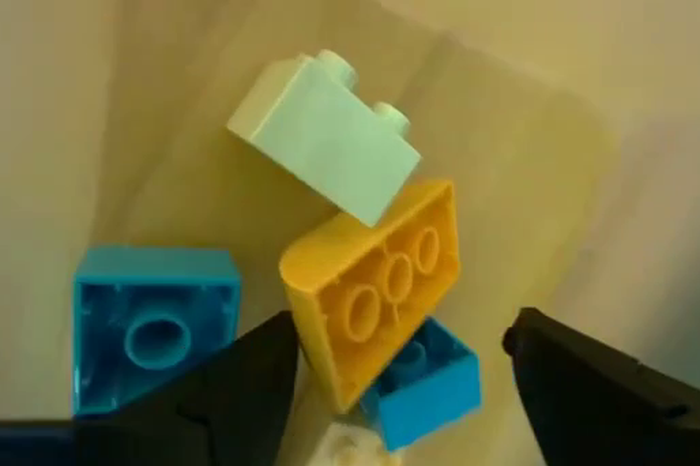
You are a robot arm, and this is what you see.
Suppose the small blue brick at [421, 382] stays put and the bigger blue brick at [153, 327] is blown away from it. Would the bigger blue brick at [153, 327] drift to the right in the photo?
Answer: No.
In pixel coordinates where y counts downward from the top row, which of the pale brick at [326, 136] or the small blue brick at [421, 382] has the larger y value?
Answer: The small blue brick.
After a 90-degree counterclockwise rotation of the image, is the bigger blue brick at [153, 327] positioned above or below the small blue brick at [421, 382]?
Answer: Below.
